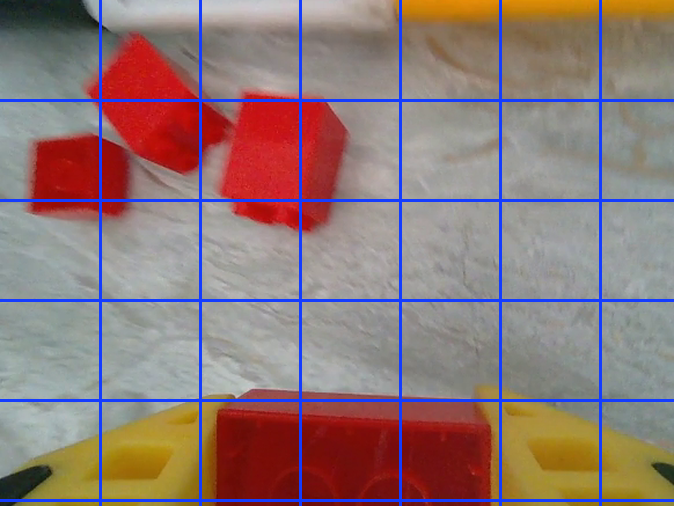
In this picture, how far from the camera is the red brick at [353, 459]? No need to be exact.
About 74 millimeters from the camera.
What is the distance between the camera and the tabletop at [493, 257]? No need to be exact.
I'd estimate 159 millimeters.
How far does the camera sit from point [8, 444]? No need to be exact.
Close to 208 millimeters.
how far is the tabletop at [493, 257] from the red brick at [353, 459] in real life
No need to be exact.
Somewhere around 105 millimeters.
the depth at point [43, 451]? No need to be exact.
203 millimeters, roughly.
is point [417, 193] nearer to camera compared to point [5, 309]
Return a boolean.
True
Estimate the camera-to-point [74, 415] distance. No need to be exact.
Approximately 200 millimeters.
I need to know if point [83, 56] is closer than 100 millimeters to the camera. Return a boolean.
False
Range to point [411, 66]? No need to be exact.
About 174 millimeters.
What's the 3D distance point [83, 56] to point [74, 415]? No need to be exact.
The distance is about 169 millimeters.
